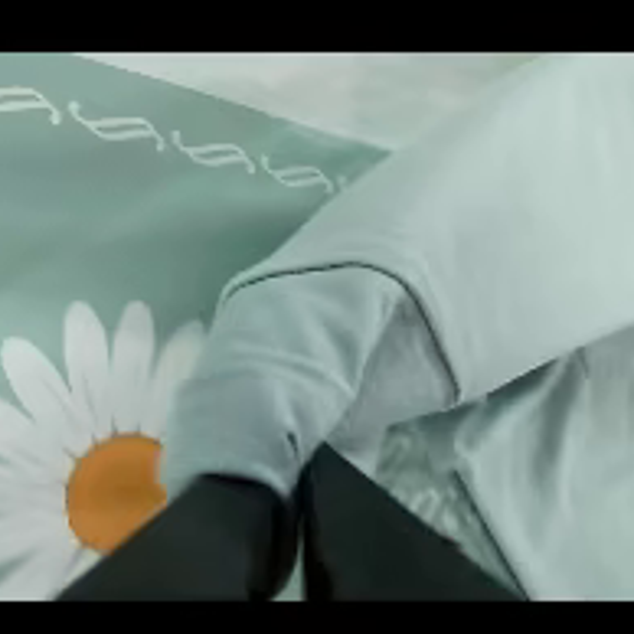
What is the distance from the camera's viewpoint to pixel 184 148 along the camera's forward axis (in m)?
0.264

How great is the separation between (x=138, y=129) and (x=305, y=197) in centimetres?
6.7

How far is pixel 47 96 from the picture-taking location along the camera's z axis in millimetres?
238

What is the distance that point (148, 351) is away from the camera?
254 millimetres

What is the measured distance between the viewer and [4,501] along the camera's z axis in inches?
8.89

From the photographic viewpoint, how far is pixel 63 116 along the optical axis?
24.0cm

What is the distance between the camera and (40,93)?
23.6 centimetres

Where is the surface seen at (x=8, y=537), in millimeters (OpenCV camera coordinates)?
(-90, 65, 226)

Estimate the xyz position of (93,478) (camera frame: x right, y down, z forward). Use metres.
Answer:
(-0.070, 0.050, 0.241)

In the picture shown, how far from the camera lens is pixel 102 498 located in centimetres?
24.3

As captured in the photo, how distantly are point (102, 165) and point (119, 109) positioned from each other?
0.063ft

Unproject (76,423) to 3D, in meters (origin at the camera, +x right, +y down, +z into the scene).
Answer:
(-0.074, 0.033, 0.239)

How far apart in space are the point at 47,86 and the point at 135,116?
1.13 inches

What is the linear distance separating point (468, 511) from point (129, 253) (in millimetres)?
187

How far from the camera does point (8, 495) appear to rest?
226 mm

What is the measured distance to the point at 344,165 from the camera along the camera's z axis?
0.994 ft

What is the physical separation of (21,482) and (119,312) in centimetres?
5.9

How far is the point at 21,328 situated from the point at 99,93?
0.256 ft
